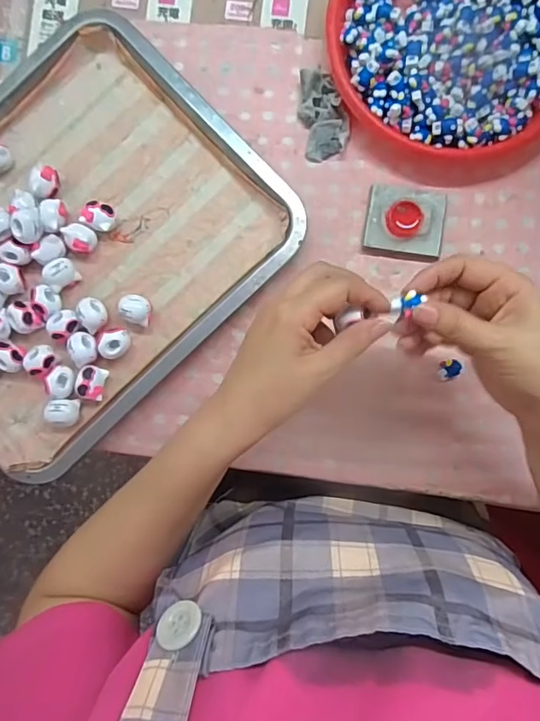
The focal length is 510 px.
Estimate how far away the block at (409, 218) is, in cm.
40.8
